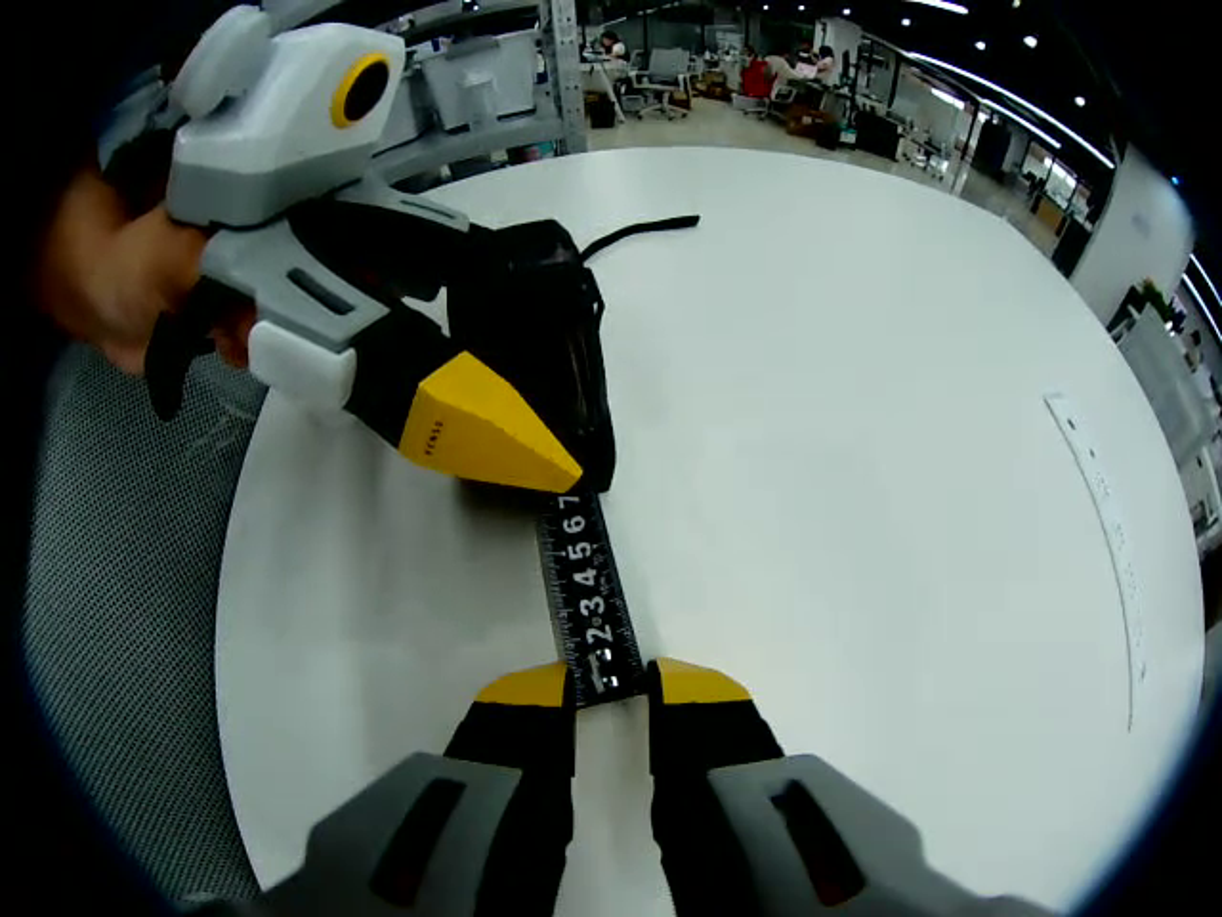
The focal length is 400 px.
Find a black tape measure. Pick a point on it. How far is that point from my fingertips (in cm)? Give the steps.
Where the fingertips would meet: at (628, 657), depth ≈ 12.5 cm
Black tape measure: at (596, 640), depth ≈ 11.2 cm
Ahead = object depth - fingertip depth = 11.2 - 12.5 = -1.3 cm
Right of the fingertips ≈ -1.0 cm
Down from the fingertips ≈ -1.2 cm
Total distance = √(ahead² + right² + down²) = √((-1.3)² + (-1.0)² + (-1.2)²) = 2.0 cm
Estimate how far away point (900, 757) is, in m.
0.10
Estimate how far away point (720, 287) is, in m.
0.22
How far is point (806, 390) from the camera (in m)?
0.18
